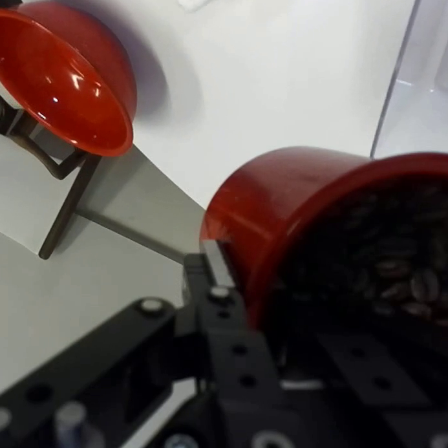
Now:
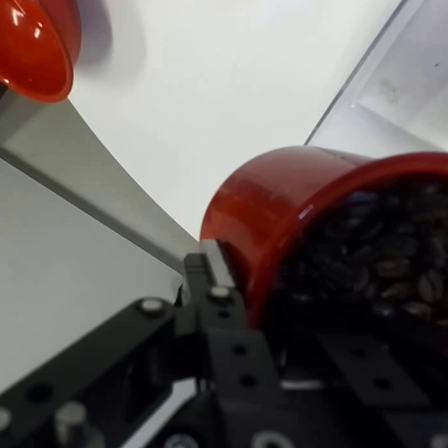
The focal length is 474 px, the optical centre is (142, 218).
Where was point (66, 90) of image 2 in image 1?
[129, 140]
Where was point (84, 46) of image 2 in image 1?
[140, 96]
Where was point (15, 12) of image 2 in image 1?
[75, 77]
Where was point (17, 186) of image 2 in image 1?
[119, 250]
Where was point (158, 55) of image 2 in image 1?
[212, 88]
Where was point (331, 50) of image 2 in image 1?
[390, 35]
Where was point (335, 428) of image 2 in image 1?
on the gripper
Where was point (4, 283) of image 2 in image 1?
hidden
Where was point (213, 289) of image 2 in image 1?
on the gripper
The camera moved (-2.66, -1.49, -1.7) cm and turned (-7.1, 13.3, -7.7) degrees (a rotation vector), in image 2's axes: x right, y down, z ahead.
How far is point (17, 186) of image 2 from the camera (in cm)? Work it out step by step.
In image 1: (119, 250)
Lens distortion: small
Corrected for the turn = (119, 250) rotated by (7.1, -13.3, 7.7) degrees = (5, 180)
Parallax in x = 5 - 17 = -12 px
Pixels from centre = 5 - 142 = -137 px
Depth = (focal length * move right - pixels from centre * move ahead) / parallax = (474 * (-2.66) - (-137) * (-1.7)) / (-12) = (-1260.84 - 232.9) / (-12) = -1493.74 / (-12) = 124.5 cm
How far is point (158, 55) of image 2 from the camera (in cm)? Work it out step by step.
In image 1: (212, 88)
Lens distortion: small
Corrected for the turn = (212, 88) rotated by (7.1, -13.3, 7.7) degrees = (124, 28)
Parallax in x = 124 - 158 = -34 px
Pixels from centre = 124 - 142 = -18 px
Depth = (focal length * move right - pixels from centre * move ahead) / parallax = (474 * (-2.66) - (-18) * (-1.7)) / (-34) = (-1260.84 - 30.6) / (-34) = -1291.44 / (-34) = 38.0 cm
